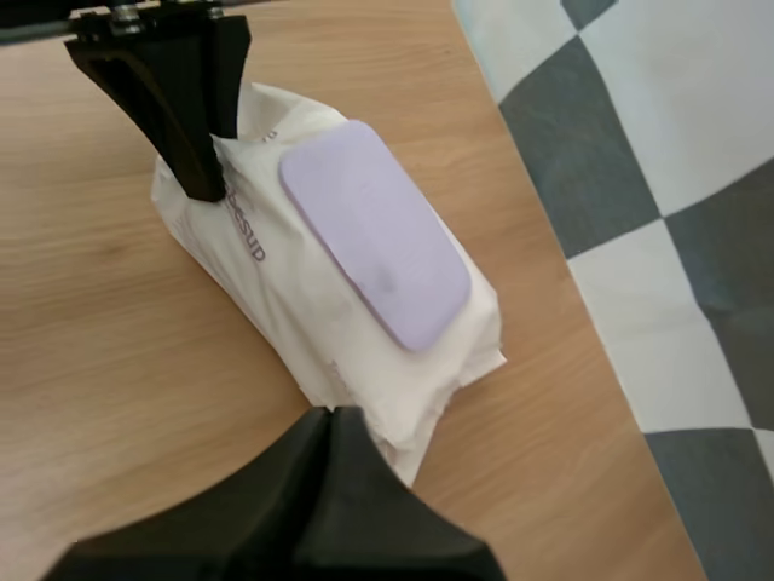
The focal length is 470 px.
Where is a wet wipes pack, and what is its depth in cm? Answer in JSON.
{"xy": [261, 291], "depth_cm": 22.4}
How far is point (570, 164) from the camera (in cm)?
38.2
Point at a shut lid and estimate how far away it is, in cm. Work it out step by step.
Location: (376, 231)
Edges: (312, 138), (448, 324)
Apparent span = √((448 − 312)² + (324 − 138)²) = 230 px
True span ≈ 11.0 cm
Depth = focal length × true span / apparent span = 470 × 11.0 / 230 = 22.5 cm
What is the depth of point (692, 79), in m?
0.290
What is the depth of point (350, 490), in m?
0.072
